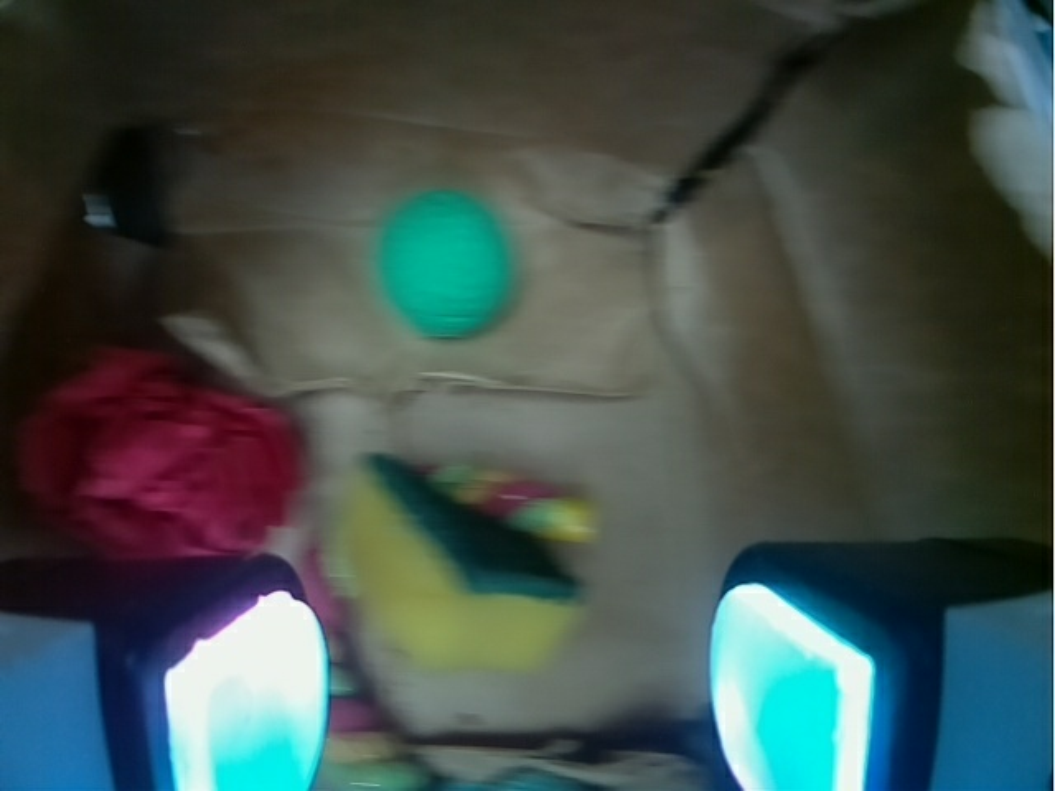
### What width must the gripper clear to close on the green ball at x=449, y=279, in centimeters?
3.5

